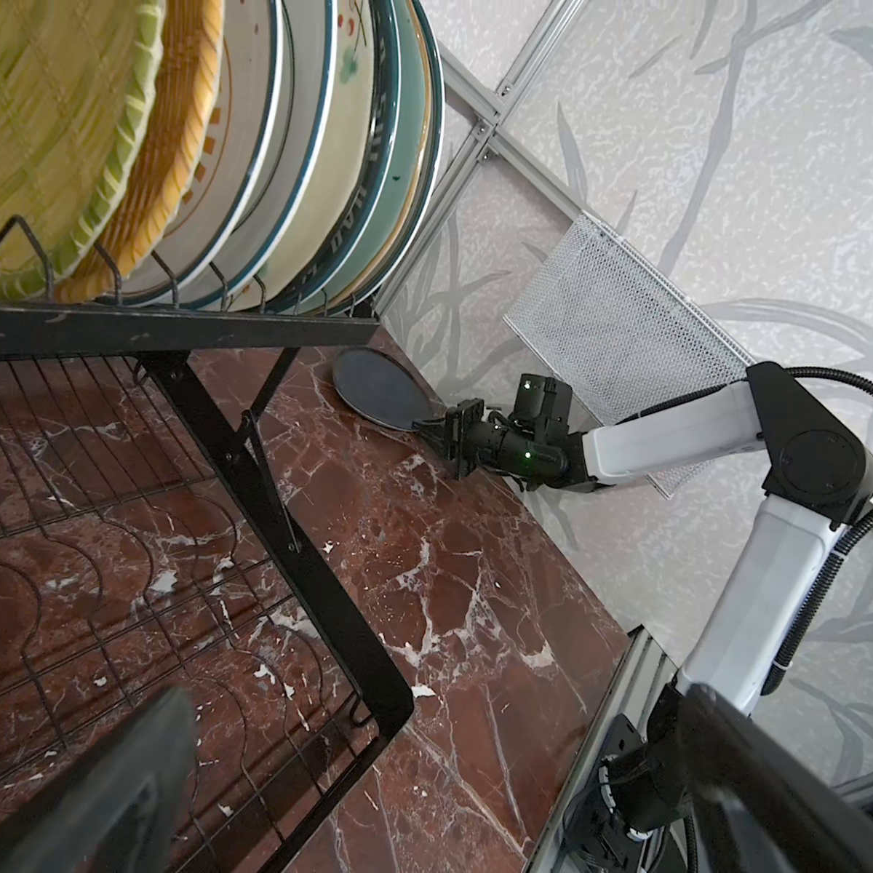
How far is the white plate located at 251,70 laterally from where the fingertips are (centimeters)? Number only. Positive means left.
+7.5
how far do I still have to push forward to be even with the white plate located at 251,70
Give it in centimeters. Number only.
17.7
